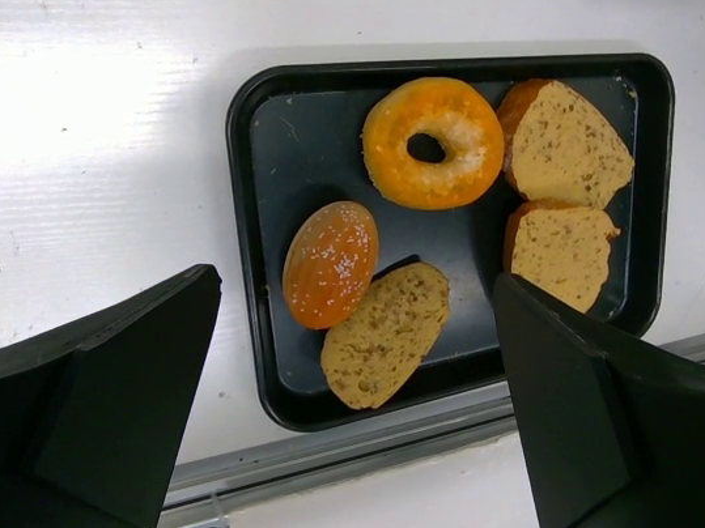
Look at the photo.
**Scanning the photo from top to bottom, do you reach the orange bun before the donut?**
No

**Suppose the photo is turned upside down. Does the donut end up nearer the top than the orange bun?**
No

